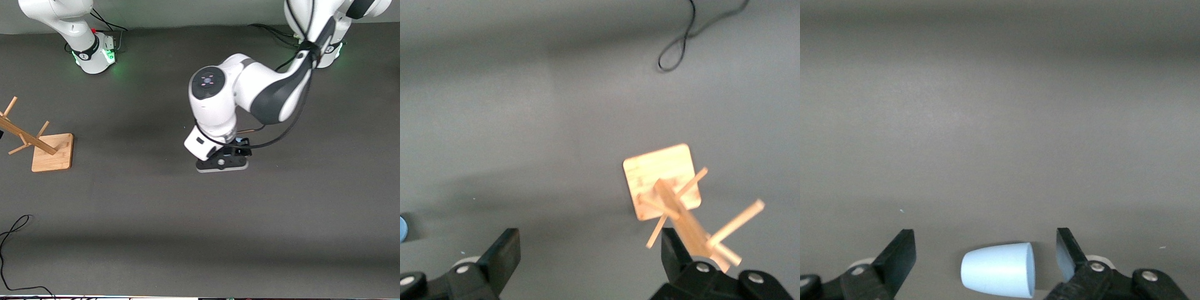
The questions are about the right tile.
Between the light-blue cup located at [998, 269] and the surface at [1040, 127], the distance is 231 mm.
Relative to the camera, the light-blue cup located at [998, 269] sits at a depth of 354 mm.
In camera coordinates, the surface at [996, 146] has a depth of 420 mm.
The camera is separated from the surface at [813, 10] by 471 mm.
